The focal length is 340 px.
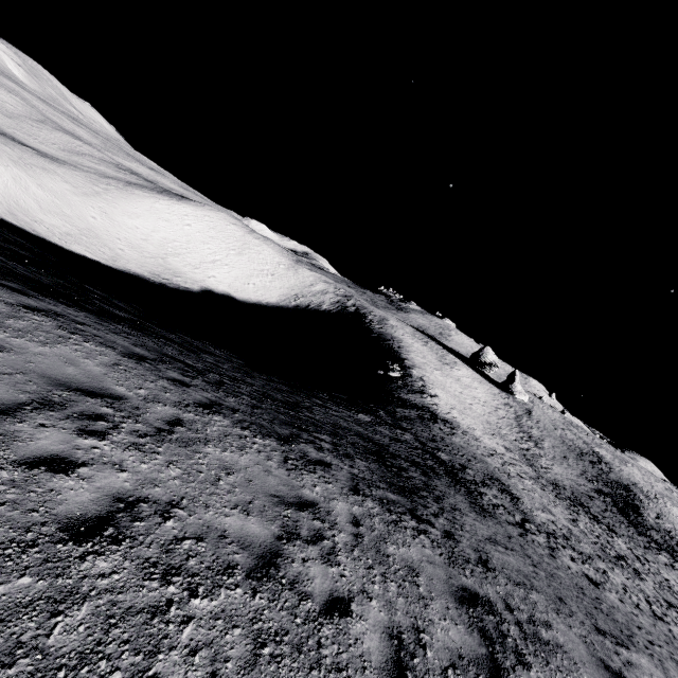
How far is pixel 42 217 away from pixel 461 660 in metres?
78.3

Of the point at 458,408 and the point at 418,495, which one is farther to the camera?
the point at 458,408

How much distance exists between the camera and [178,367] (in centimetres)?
934

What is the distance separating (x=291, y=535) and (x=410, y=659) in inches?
89.1

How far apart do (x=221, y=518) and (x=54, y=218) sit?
77.1 m

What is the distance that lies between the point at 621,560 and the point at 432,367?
4442 cm

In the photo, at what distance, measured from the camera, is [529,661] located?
20.2 ft

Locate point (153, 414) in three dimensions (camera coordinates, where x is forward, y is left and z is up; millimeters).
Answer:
(6234, 3419, -1393)

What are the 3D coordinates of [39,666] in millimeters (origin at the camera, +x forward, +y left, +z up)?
(2523, 2228, -2441)

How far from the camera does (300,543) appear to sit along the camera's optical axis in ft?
17.7

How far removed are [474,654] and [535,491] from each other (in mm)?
30469

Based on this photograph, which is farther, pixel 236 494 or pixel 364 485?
pixel 364 485

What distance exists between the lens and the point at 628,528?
43.2m

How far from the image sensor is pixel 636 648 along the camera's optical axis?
10039mm

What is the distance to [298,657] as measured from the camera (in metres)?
3.72

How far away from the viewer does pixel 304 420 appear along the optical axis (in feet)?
39.2

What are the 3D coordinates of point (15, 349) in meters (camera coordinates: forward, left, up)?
(5.65, 5.39, -0.17)

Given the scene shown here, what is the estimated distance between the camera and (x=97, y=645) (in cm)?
283

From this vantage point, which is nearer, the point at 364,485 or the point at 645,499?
the point at 364,485

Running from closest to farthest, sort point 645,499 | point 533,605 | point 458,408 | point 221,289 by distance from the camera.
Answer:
point 533,605 < point 458,408 < point 645,499 < point 221,289

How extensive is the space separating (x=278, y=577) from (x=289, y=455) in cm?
347

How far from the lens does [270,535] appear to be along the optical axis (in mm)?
5184

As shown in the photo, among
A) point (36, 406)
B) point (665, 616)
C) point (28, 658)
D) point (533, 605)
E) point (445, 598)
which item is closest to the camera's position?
point (28, 658)
